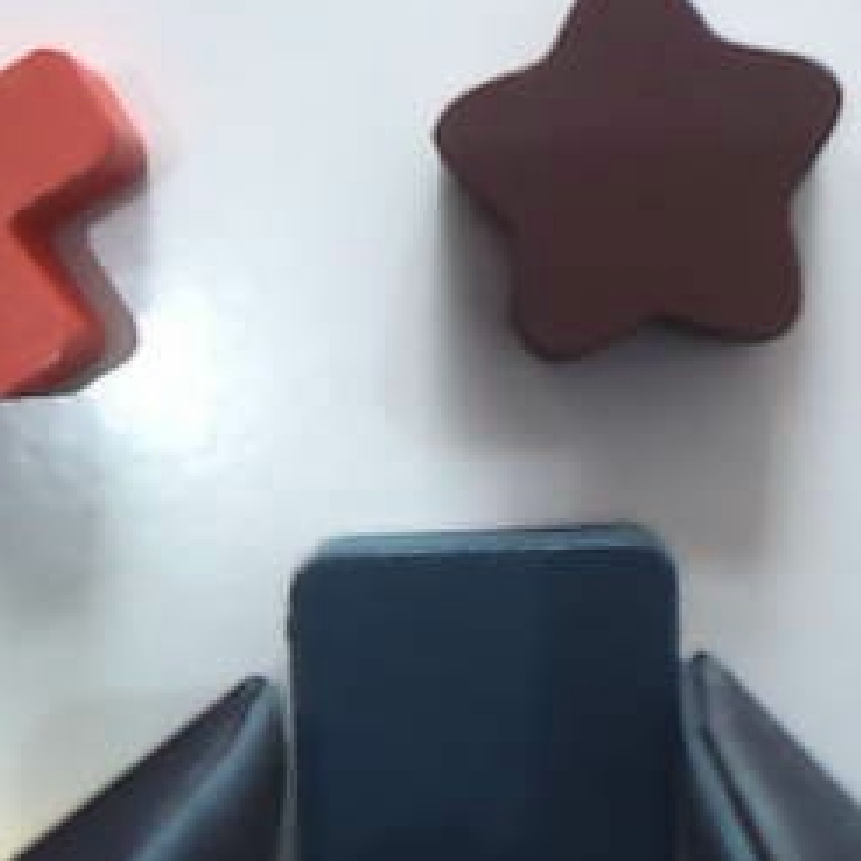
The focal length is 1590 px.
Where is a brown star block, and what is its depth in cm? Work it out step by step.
Location: (635, 162)
Edge pixels: (479, 89), (800, 281)
Size in pixels = sqrt((800 - 479)^2 + (281 - 89)^2) = 374 px
Actual size ≈ 3.2 cm
Depth = focal length * actual size / size in pixels = 1590 * 3.2 / 374 = 13.6 cm
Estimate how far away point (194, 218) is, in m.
0.148
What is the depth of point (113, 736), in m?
0.151
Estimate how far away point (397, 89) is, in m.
0.148
